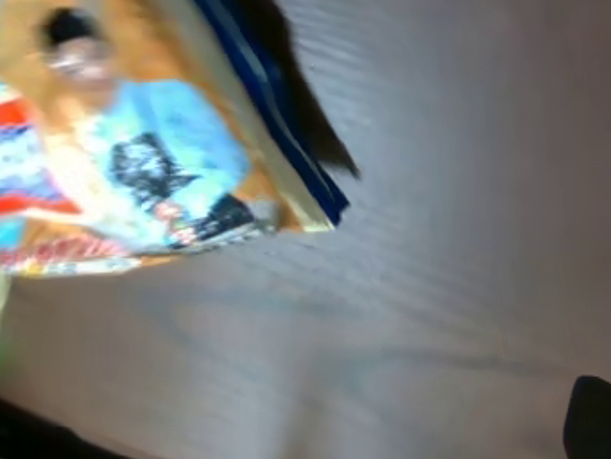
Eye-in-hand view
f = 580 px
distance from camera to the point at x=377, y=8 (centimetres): 17
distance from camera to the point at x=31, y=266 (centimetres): 22
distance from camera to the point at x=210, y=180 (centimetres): 17
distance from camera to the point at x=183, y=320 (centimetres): 28
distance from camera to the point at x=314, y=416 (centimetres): 30
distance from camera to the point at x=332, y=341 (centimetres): 26
